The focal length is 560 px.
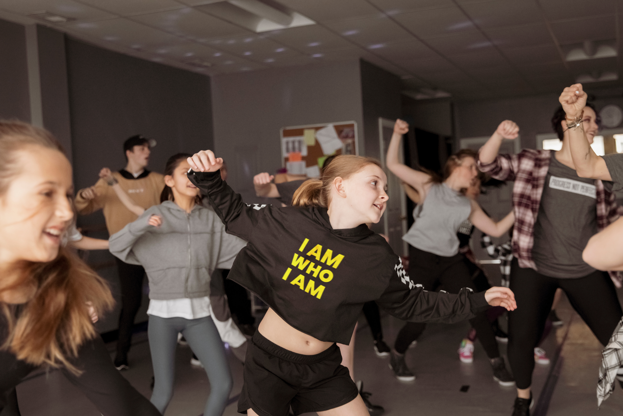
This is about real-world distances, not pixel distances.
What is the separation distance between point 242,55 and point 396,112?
2475 mm

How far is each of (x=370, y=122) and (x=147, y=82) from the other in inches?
102

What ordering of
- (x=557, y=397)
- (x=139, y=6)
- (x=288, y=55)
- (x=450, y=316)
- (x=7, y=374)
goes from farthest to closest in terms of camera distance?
(x=288, y=55), (x=139, y=6), (x=557, y=397), (x=450, y=316), (x=7, y=374)

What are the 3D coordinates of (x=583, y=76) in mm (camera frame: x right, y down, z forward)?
(4006, -1931, 8211)

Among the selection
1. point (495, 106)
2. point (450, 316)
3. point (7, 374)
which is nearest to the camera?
point (7, 374)

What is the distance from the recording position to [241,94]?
7.02m

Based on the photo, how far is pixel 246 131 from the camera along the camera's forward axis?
704 cm

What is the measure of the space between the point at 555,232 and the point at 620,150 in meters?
7.63

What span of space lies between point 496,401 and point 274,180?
6.75 ft

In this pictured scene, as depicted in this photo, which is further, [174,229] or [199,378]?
[199,378]

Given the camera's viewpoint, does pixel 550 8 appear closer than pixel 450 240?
No

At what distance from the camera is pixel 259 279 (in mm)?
2004

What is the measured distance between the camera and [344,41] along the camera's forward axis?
561cm

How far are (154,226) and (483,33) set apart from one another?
422cm

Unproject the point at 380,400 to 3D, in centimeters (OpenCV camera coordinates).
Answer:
(44, 122, 353)

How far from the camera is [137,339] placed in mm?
5273

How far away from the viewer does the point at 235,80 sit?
702cm

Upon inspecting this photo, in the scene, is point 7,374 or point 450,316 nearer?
point 7,374

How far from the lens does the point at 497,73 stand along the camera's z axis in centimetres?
779

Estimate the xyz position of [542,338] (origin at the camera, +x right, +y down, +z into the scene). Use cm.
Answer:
(201, 113, 485)

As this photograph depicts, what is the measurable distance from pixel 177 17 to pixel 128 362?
9.24 ft

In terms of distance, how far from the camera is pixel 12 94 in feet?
15.1

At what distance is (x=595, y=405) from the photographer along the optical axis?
330 cm
